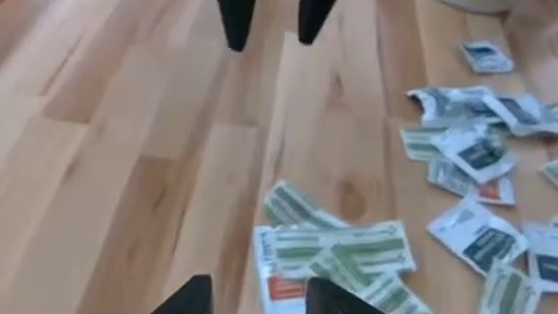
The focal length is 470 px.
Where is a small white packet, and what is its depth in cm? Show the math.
Pixel: (475, 233)
Edges: (447, 210), (510, 261)
Apparent span = √((510 - 447)² + (261 - 210)²) = 81 px
Physical span ≈ 5.0 cm
Depth = focal length · physical span / apparent span = 470 · 5.0 / 81 = 29.0 cm
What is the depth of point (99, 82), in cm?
37.8
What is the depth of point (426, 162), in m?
0.35
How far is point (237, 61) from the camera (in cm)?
40.9
